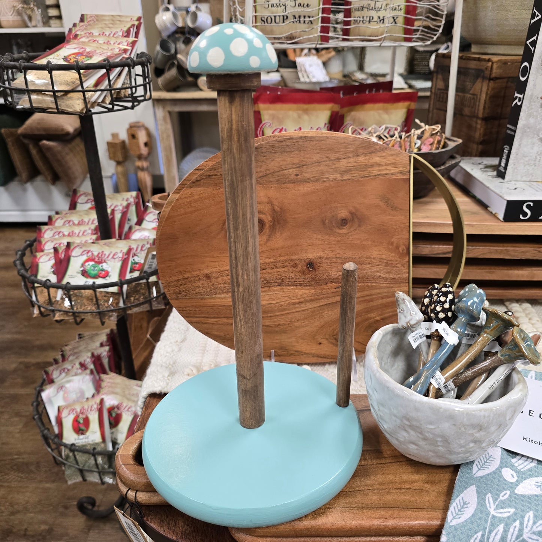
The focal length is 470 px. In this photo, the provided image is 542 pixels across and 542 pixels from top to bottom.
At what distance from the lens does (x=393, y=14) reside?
884 mm

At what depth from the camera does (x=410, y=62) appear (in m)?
1.87

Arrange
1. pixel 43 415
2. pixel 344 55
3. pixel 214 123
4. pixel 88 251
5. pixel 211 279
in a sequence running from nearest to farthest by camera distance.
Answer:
pixel 211 279
pixel 88 251
pixel 43 415
pixel 344 55
pixel 214 123

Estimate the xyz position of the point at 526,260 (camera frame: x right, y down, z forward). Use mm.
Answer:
(405, -16, 750)

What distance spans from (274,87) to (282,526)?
2.28 ft

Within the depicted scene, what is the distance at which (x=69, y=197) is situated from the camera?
238cm

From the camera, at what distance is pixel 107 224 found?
0.89 m

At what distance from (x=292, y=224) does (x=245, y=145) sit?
241 mm

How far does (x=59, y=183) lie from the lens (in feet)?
7.86

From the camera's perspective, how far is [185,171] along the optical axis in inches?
73.1

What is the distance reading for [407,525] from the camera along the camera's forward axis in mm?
391

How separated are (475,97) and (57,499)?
1.23 meters

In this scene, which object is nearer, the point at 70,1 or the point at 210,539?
the point at 210,539

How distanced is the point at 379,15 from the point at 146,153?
4.73 feet

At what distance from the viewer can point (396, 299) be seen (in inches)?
17.4

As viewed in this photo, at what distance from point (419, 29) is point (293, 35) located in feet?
0.82

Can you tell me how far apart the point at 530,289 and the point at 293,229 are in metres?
0.43

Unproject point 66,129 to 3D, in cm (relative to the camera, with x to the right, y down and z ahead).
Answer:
(-92, -64, 213)

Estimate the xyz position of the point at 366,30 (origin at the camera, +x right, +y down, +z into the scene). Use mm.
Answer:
(185, -468, 920)

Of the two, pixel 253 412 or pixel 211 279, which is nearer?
pixel 253 412

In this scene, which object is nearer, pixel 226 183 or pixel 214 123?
pixel 226 183

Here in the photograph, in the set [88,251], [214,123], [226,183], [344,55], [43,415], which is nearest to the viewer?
[226,183]

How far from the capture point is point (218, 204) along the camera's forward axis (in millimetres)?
549
